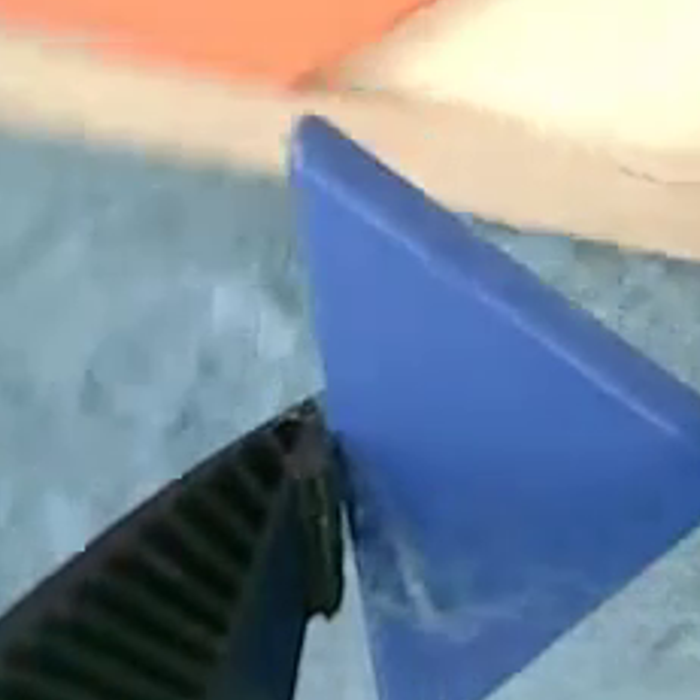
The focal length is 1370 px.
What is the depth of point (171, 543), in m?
0.104
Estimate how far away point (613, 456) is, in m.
0.115
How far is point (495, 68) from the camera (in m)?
0.148
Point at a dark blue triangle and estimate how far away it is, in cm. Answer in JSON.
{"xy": [528, 462], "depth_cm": 11.6}
